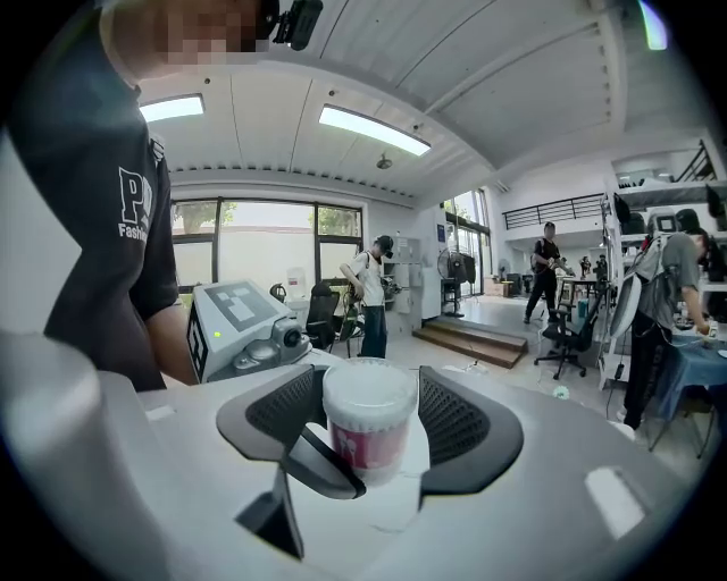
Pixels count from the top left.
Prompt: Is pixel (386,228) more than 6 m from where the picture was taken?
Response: No

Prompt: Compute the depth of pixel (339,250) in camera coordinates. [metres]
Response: 3.21 m

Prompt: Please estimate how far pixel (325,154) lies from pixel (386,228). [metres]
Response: 1.78 m

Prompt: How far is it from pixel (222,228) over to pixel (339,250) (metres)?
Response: 2.07 m

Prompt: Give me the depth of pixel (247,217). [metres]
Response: 2.43 m

